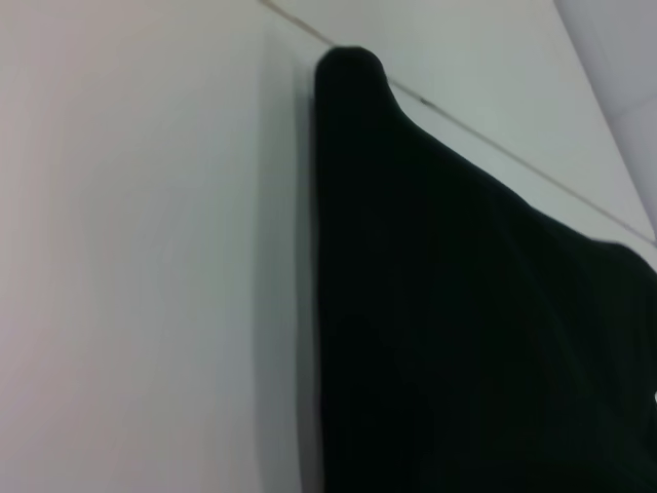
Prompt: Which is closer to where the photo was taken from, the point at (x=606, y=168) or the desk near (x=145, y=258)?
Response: The nearer one is the desk near (x=145, y=258).

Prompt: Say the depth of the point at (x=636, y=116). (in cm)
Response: Around 77 centimeters.

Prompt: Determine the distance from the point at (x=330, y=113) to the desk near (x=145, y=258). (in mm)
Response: roughly 136 millimeters

